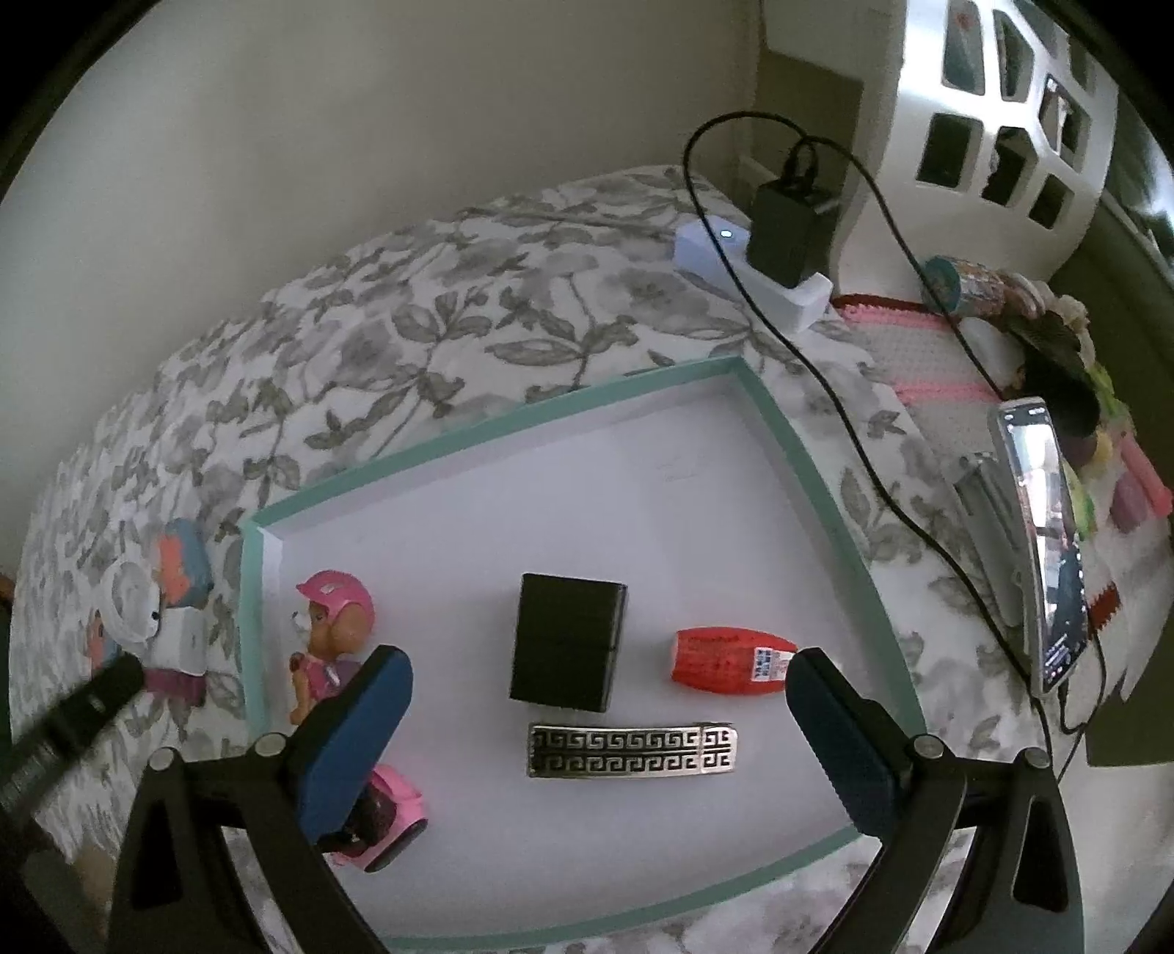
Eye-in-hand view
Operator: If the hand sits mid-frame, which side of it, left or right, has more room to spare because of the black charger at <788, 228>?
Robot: left
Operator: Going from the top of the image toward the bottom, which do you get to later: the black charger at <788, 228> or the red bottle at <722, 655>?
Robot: the red bottle
